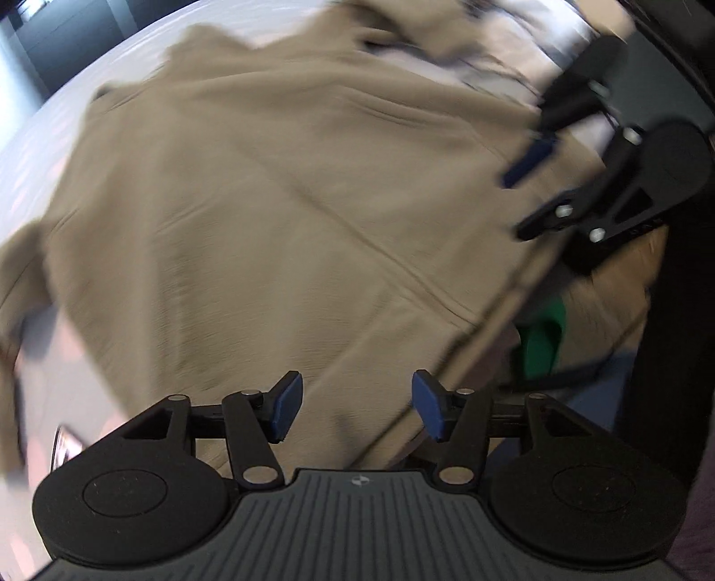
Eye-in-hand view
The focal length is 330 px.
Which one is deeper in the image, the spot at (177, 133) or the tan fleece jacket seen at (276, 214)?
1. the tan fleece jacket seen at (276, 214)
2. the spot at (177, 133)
2

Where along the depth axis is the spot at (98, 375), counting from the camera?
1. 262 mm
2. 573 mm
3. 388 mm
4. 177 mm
1

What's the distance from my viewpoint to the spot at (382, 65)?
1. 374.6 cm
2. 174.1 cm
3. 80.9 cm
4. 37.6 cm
4

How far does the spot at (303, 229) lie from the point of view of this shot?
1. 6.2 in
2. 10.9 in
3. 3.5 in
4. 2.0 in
2

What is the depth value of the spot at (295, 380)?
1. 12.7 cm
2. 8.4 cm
1

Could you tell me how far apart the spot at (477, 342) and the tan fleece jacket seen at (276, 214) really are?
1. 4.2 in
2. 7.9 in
2

